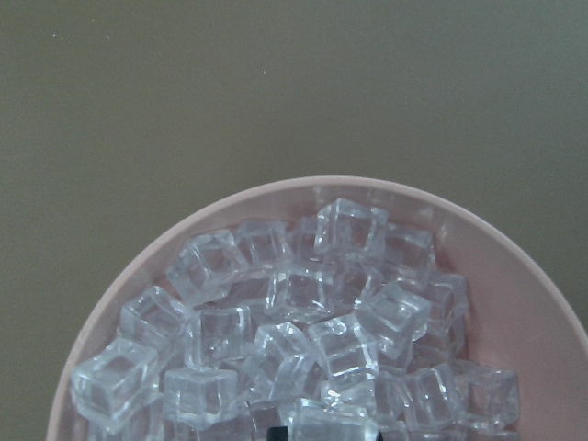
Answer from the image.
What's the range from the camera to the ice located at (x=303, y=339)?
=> 0.176 meters
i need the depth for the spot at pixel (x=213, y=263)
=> 0.175 meters
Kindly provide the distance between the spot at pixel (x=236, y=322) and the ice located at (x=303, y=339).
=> 0.029 meters
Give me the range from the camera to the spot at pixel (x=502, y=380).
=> 0.202 meters
